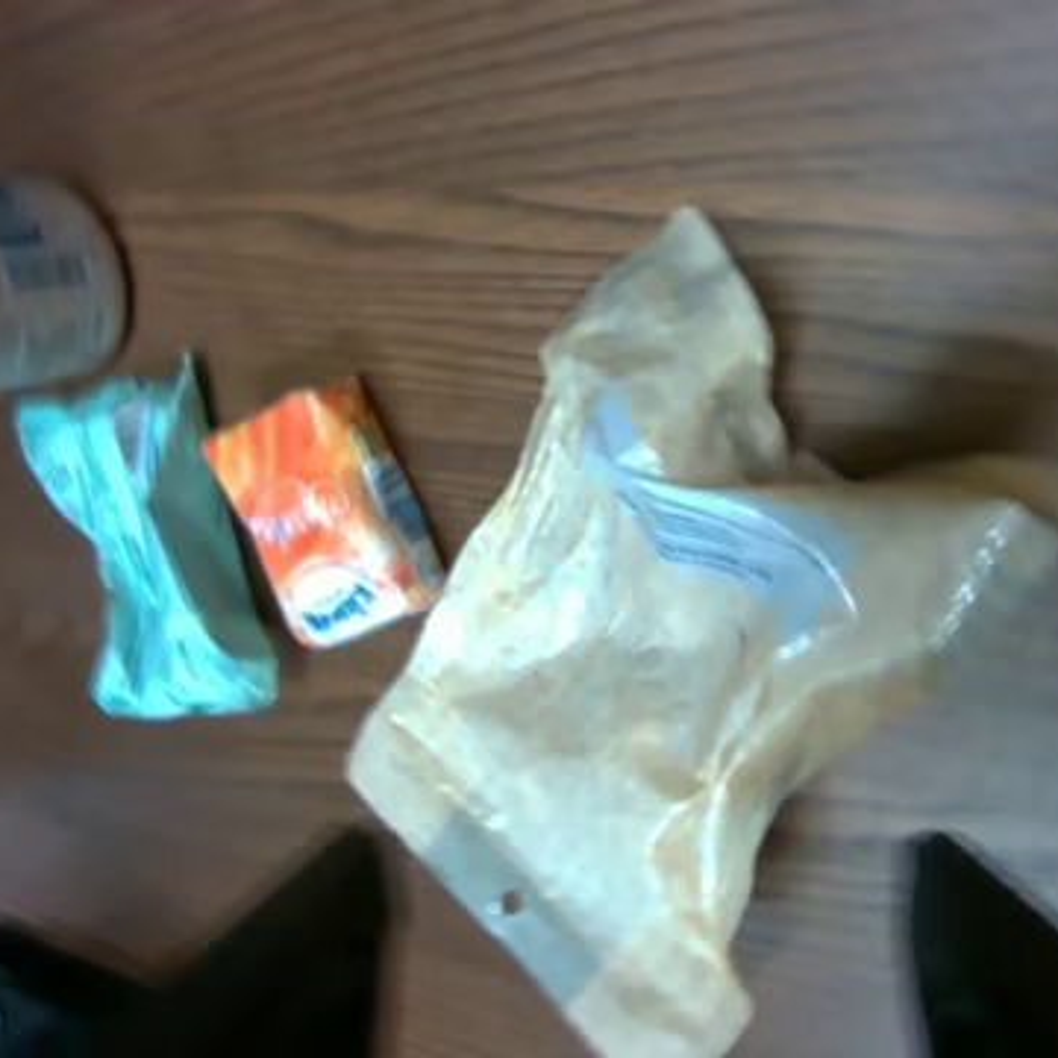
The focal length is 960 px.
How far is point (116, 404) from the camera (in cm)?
32.0
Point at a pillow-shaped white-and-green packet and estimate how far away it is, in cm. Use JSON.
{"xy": [107, 439], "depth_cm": 31.8}
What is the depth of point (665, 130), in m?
0.237
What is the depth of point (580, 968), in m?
0.286
